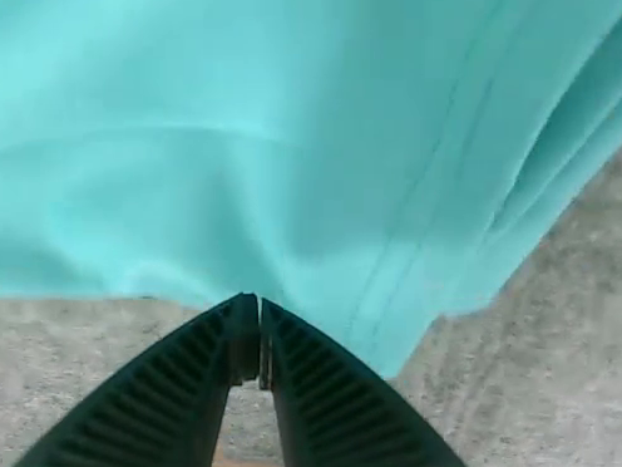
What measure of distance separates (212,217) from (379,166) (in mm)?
49

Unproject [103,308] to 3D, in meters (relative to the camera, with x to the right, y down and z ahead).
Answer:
(-0.072, 0.026, 0.196)

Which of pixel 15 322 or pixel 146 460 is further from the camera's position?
pixel 15 322

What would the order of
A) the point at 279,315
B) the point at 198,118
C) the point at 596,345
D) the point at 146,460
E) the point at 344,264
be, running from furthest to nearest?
1. the point at 596,345
2. the point at 344,264
3. the point at 198,118
4. the point at 279,315
5. the point at 146,460

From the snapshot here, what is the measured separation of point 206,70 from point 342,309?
0.086 m

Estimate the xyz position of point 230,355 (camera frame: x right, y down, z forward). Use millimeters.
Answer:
(-17, 25, 116)

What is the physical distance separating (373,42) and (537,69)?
38 mm

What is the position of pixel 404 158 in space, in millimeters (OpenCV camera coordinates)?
(25, -20, 150)

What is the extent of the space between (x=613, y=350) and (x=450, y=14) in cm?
13.5

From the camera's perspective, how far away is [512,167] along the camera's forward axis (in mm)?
142

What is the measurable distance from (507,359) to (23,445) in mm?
209

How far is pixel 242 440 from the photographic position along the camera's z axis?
9.39 inches

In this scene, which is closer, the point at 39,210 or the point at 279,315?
the point at 279,315

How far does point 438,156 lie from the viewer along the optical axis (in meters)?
0.148

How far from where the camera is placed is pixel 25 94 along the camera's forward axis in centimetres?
13.6

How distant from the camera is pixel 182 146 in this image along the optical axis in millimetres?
148

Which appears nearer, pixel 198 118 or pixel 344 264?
pixel 198 118

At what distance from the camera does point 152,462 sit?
82mm

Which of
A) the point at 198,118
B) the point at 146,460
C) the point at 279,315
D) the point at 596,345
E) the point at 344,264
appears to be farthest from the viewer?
the point at 596,345

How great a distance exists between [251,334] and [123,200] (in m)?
0.061

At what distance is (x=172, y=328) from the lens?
20.0 cm

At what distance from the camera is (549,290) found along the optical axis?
183 mm

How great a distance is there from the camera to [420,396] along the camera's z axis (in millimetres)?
218
